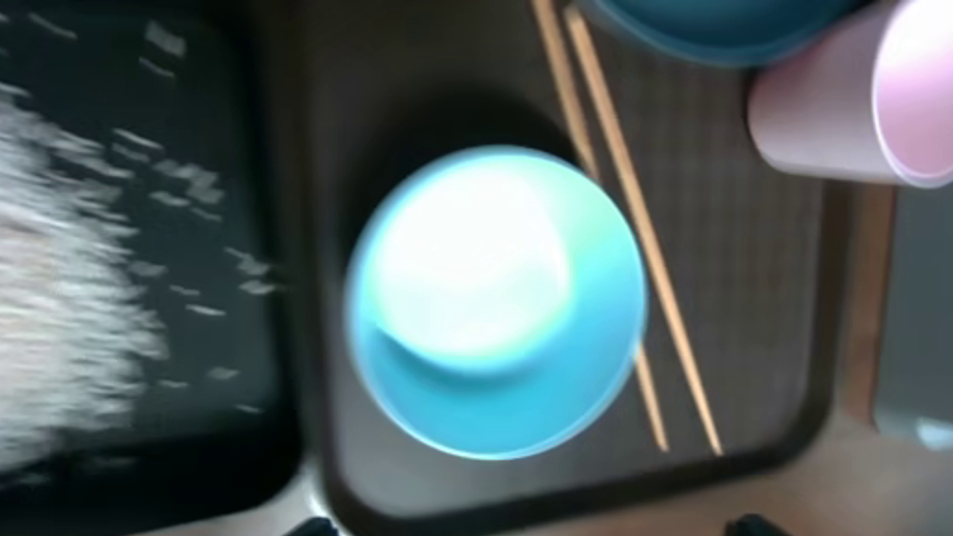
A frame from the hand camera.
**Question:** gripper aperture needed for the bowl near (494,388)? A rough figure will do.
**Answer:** approx. 12cm

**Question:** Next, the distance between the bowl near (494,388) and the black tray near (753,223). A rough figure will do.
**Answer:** approx. 17cm

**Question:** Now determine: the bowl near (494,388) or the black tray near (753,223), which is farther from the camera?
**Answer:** the black tray

